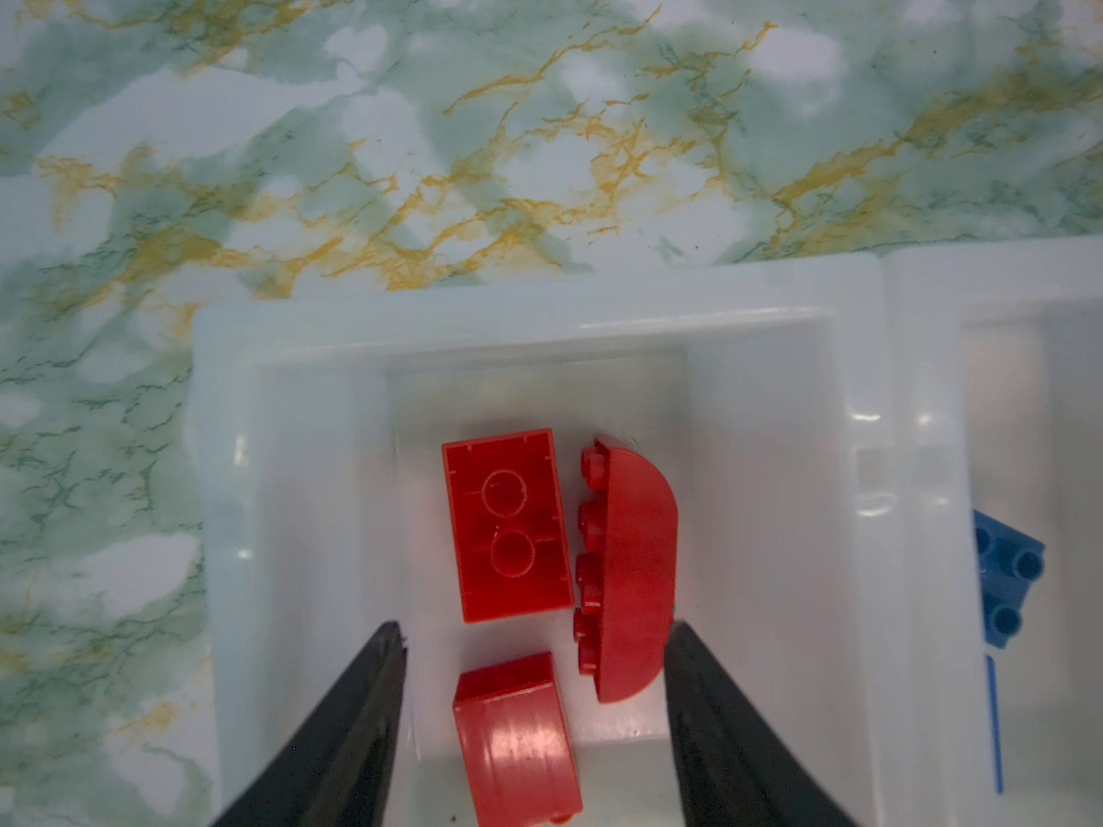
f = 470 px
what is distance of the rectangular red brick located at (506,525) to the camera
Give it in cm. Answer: 13.5 cm from the camera.
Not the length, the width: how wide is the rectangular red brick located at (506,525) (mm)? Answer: I'd estimate 32 mm.
